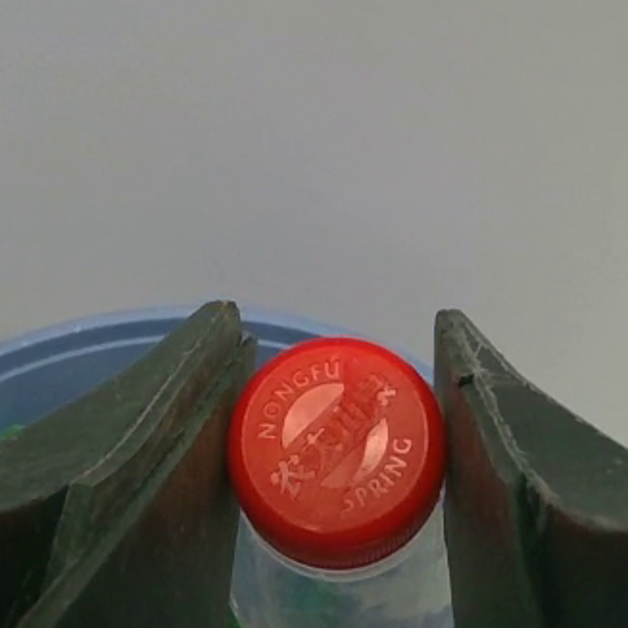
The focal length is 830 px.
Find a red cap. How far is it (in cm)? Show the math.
Location: (338, 425)
Endpoints: (336, 338), (336, 567)
Apparent size = 567 - 338 = 229 px
True size ≈ 2.9 cm
Distance = focal length · true size / apparent size = 830 · 2.9 / 229 = 10.5 cm
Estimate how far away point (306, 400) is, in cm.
10.9
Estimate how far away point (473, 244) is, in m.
0.34
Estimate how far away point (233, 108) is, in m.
0.31
